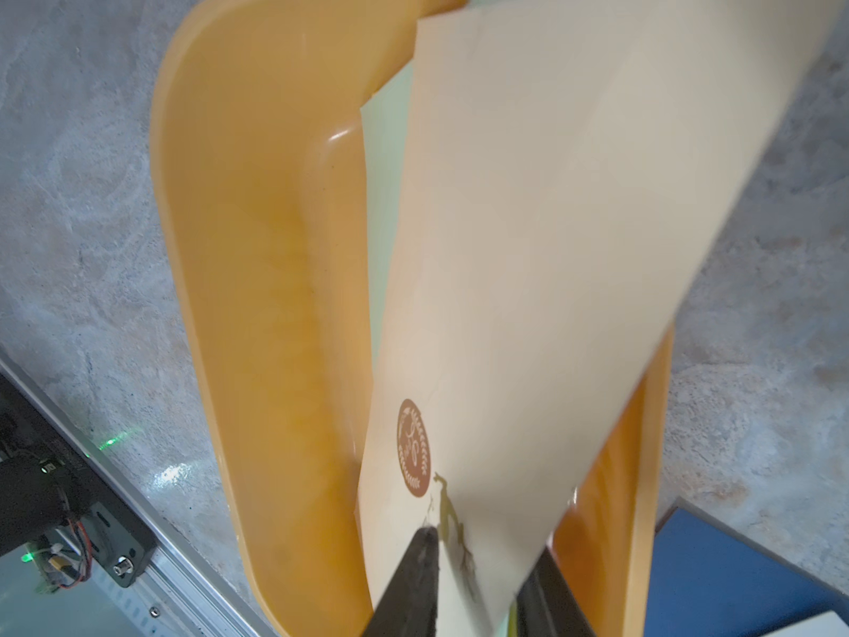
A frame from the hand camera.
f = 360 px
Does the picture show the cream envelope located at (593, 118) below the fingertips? No.
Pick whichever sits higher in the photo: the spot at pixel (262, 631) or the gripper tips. In the photo, the gripper tips appear higher than the spot at pixel (262, 631).
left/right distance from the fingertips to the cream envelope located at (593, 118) About 1.8 cm right, I think.
